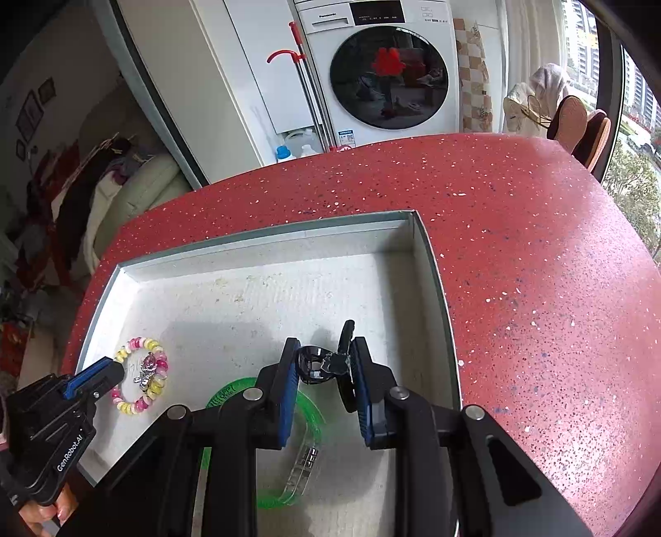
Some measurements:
Q1. What is the direct line distance between the spot at pixel 305,478 and the spot at pixel 128,287? (in mm) Return JSON.
A1. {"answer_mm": 256}

Q2. How much greater is the camera distance to the spot at pixel 467,194 than to the spot at pixel 186,412? (in mm) Return JSON.
A2. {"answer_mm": 130}

Q3. How far away does the spot at pixel 128,287 sit from the point where this was shot? (in mm) Return JSON.
A3. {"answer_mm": 220}

Q4. how far away is the spot at pixel 425,106 from the camera in this shot
(in mm) Return JSON.
A4. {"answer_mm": 835}

Q5. Let me know the depth of the spot at pixel 305,478. (in mm) Return JSON.
A5. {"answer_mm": 98}

